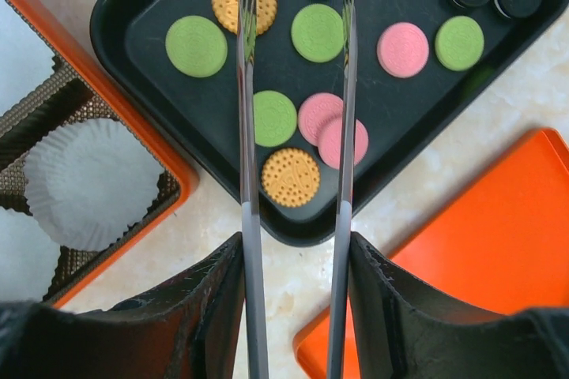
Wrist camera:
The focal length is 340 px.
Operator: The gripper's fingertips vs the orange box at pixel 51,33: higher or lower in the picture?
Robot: lower
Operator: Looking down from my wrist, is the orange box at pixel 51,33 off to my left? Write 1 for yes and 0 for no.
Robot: 1
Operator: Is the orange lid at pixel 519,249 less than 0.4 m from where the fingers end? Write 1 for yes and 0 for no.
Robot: 1
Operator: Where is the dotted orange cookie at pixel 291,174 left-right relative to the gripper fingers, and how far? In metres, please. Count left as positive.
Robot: 0.009
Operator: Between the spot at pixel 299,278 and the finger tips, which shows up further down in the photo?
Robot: the spot at pixel 299,278
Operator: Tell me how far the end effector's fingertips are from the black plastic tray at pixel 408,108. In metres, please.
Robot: 0.204
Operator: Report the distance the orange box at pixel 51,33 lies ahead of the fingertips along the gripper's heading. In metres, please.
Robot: 0.120
